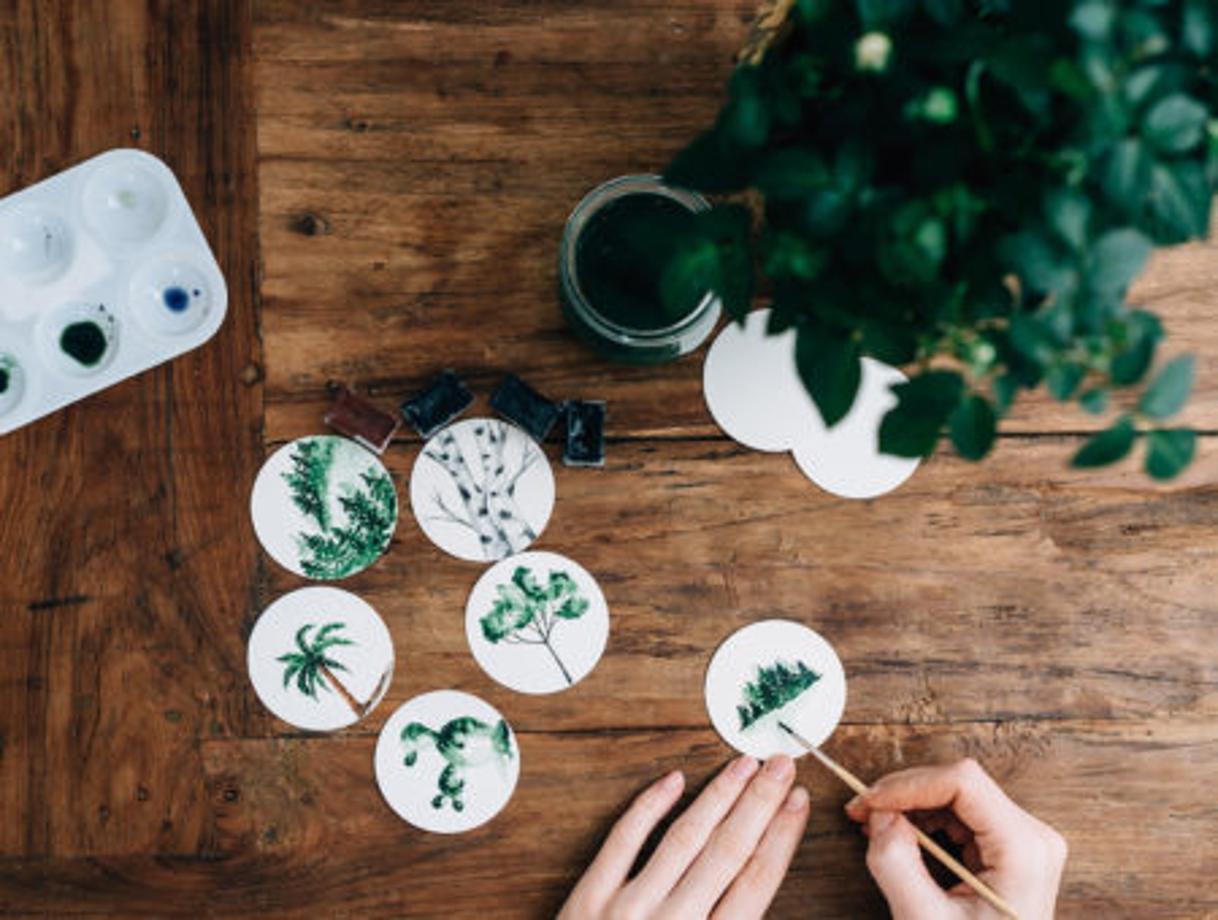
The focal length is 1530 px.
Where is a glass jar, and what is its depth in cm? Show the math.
Location: (610, 271)
Edge pixels: (607, 182), (645, 363)
Apparent span = sqrt((645 - 607)**2 + (363 - 182)**2) = 185 px
Real span ~ 7.3 cm
Distance = focal length * real span / apparent span = 1530 * 7.3 / 185 = 60.4 cm
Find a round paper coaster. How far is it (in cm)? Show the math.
Location: (320, 658)
Edge pixels: (250, 637), (388, 680)
Apparent span = sqrt((388 - 250)**2 + (680 - 637)**2) = 145 px
Real span ~ 6.0 cm
Distance = focal length * real span / apparent span = 1530 * 6.0 / 145 = 63.3 cm
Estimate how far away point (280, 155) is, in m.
0.64
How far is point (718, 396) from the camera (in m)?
0.64
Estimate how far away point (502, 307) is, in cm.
63.9
